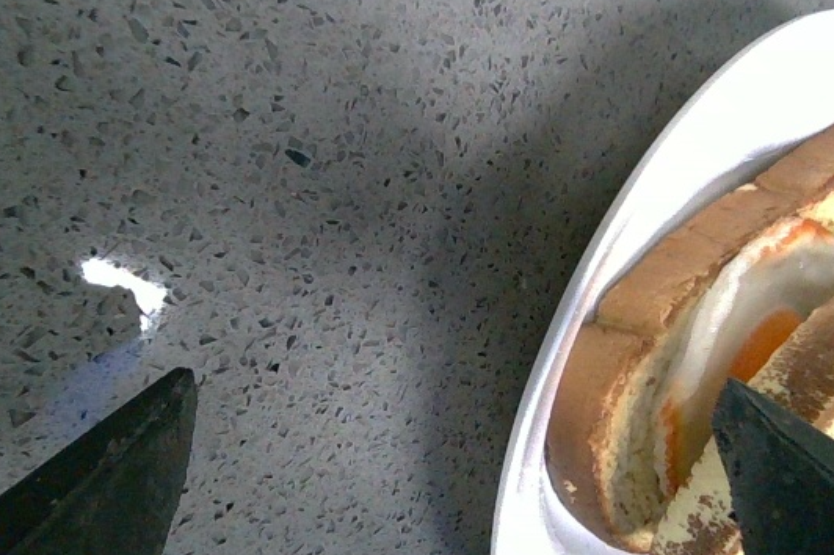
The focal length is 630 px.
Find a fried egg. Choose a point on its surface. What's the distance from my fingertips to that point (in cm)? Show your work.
Where the fingertips would meet: pixel (447, 412), depth: about 10.2 cm
Fried egg: pixel (746, 326), depth: about 17.4 cm
Forward = object depth - fingertip depth = 17.4 - 10.2 = 7.2 cm
Right of the fingertips: about 9.0 cm
Down from the fingertips: about -0.8 cm
Straight-line distance = sqrt(forward^2 + right^2 + down^2) = sqrt(7.2^2 + 9.0^2 + (-0.8)^2) = 11.6 cm
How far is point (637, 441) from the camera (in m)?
0.180
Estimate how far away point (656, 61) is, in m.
0.166
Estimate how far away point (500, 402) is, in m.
0.172
